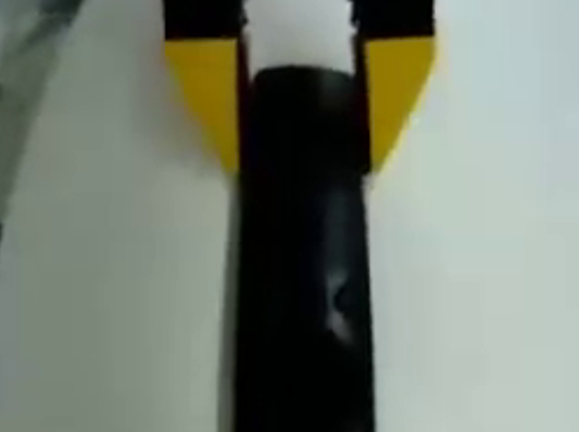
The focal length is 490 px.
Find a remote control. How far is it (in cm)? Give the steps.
Position in the image: (301, 321)
Endpoints: (238, 308), (370, 308)
Apparent span = 370 - 238 = 132 px
Physical span: about 3.7 cm
Distance = focal length * physical span / apparent span = 490 * 3.7 / 132 = 13.7 cm
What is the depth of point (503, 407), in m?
0.134
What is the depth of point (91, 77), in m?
0.177
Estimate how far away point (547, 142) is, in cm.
17.1
